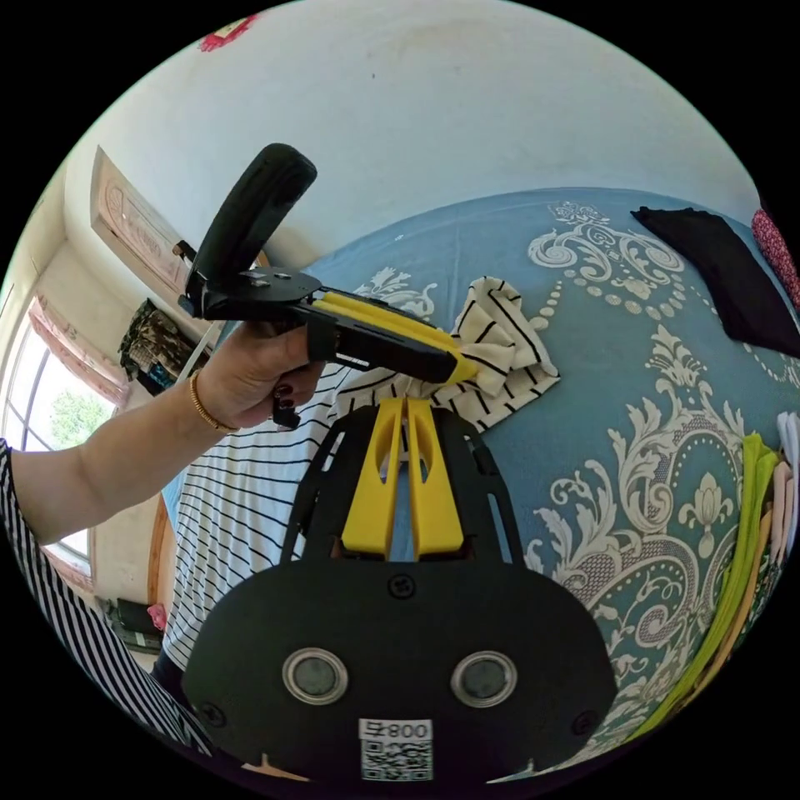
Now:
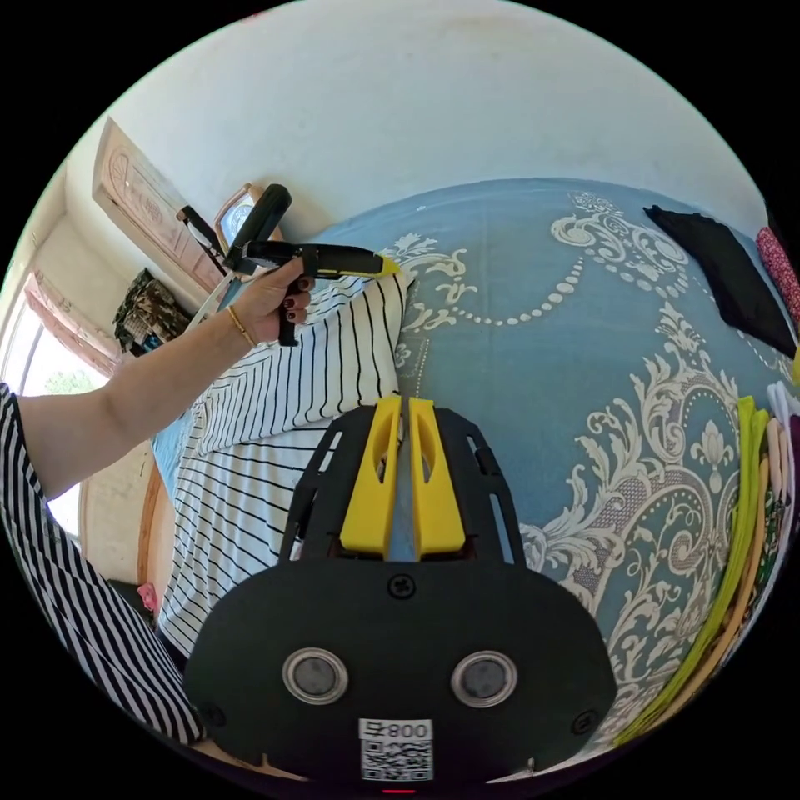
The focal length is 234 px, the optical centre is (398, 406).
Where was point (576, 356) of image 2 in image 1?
[545, 410]
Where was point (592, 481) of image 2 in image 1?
[551, 557]
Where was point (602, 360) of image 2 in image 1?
[577, 413]
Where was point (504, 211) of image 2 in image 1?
[480, 234]
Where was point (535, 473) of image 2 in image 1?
hidden
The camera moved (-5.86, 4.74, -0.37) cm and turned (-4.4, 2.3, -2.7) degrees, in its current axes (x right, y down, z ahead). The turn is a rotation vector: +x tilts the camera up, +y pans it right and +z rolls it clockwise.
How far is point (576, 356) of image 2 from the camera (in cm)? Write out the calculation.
Same point in image 1: (545, 410)
Lens distortion: too large to triangulate
Depth by eye ≈ 20.2 cm
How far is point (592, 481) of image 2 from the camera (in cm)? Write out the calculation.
Same point in image 1: (551, 557)
Lens distortion: too large to triangulate
Depth by eye ≈ 15.2 cm
